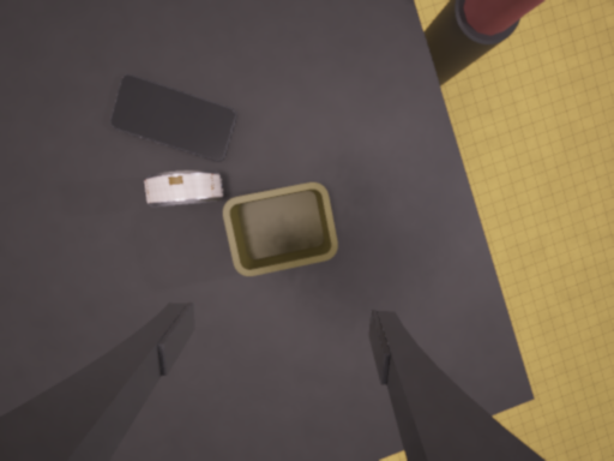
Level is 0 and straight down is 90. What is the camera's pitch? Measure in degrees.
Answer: 84 deg
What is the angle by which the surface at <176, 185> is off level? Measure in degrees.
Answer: 4 deg
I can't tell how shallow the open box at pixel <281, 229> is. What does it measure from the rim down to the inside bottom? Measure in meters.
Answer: 0.074 metres
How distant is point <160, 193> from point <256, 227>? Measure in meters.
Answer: 0.129 metres
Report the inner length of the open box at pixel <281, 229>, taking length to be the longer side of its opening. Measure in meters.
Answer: 0.104 metres
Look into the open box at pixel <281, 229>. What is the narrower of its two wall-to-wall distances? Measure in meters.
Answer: 0.075 metres
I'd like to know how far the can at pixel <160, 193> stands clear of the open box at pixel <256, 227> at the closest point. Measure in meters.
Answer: 0.012 metres
